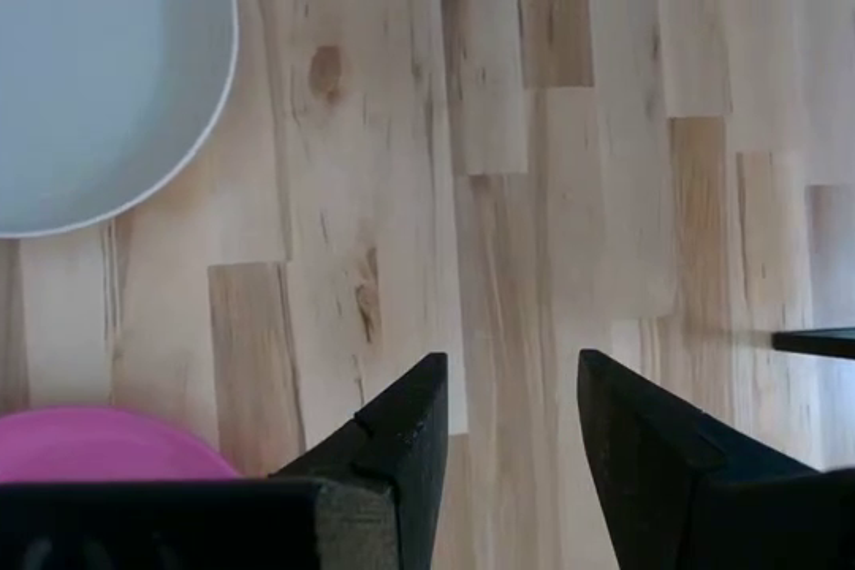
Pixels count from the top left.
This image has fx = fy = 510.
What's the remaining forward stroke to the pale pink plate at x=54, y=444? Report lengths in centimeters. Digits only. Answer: 10
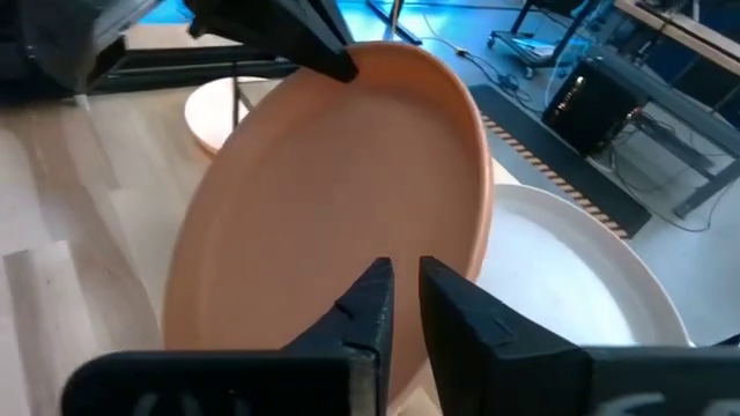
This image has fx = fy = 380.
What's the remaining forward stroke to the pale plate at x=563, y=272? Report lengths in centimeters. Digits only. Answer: 17
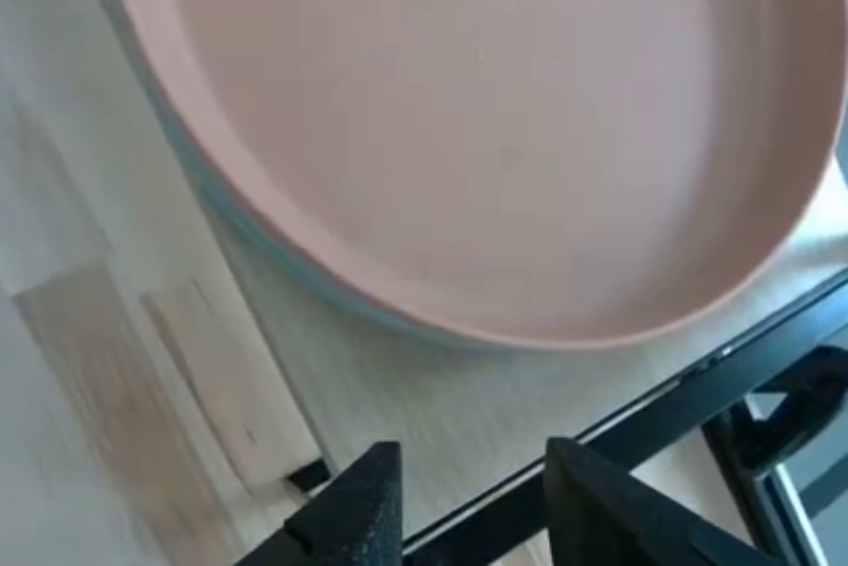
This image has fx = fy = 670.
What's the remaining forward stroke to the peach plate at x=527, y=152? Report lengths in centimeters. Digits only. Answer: 9
